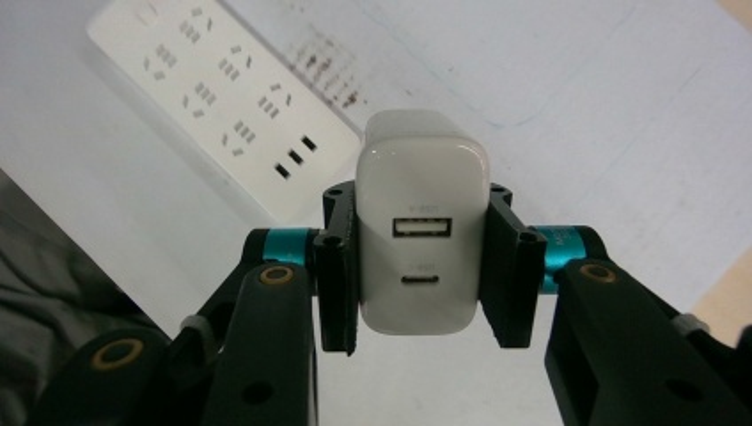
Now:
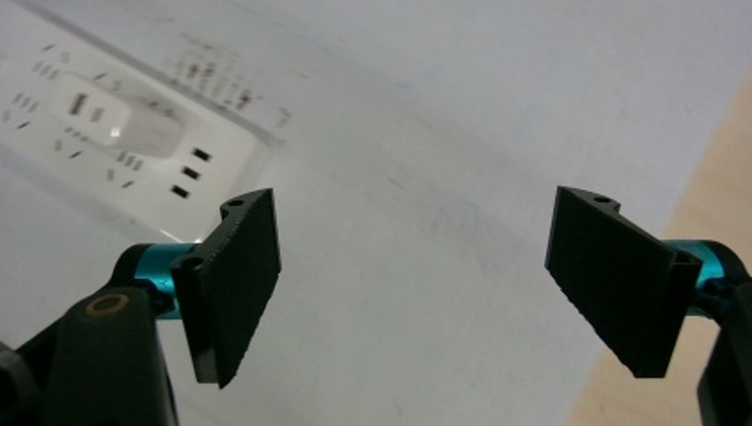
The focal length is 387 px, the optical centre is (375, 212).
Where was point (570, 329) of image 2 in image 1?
hidden
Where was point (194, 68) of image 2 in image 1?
[313, 59]
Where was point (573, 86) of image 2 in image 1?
[644, 166]
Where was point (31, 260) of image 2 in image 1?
[130, 191]
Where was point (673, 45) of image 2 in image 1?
[744, 153]
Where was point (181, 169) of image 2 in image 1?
[288, 151]
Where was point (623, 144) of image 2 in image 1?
[673, 229]
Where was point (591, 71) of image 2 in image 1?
[664, 157]
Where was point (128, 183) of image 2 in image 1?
[238, 151]
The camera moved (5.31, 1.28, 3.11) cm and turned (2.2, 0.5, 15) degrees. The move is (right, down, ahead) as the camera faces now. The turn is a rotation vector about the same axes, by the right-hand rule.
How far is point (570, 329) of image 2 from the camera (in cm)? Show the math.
Same point in image 1: hidden, so can't triangulate
Depth by eye ≈ 26.7 cm
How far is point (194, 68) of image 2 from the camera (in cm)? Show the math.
Same point in image 1: (313, 59)
Lens distortion: small
With the camera's turn undone = (313, 59) rotated by (-2.2, -0.5, -15) degrees = (275, 97)
Parallax in x = 275 - 194 = 81 px
Pixels from centre = 275 - 375 = -100 px
Depth = (focal length * move right - pixels from centre * move ahead) / parallax = (387 * 5.31 - (-100) * 3.11) / 81 = (2054.97 - (-311)) / 81 = 2365.97 / 81 = 29.2 cm
